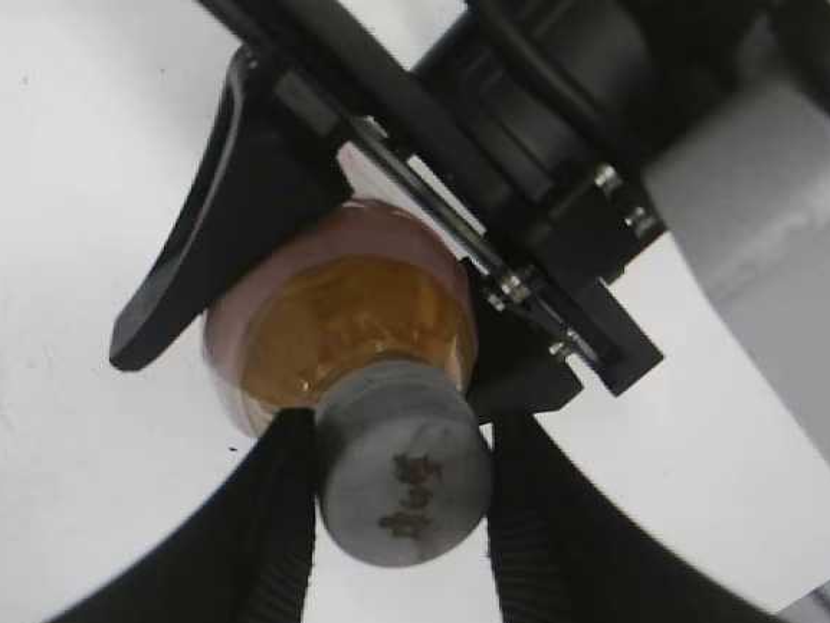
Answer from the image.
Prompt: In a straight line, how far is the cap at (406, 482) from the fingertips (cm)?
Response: 1.7 cm

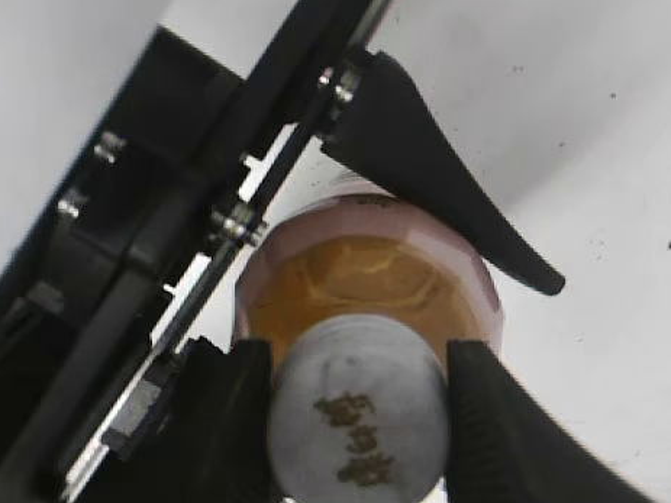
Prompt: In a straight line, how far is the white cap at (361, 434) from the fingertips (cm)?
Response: 1.8 cm

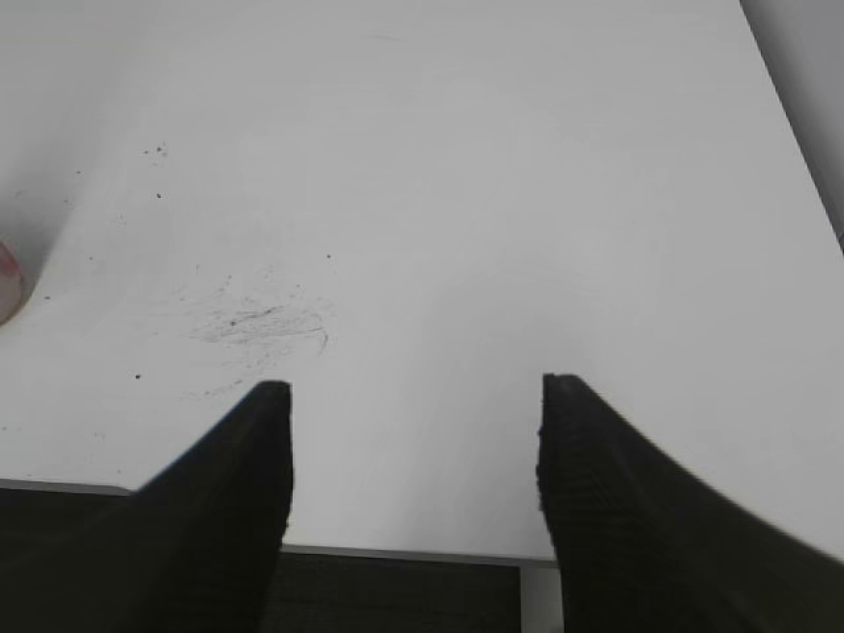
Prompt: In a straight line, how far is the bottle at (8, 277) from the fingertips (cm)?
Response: 37.6 cm

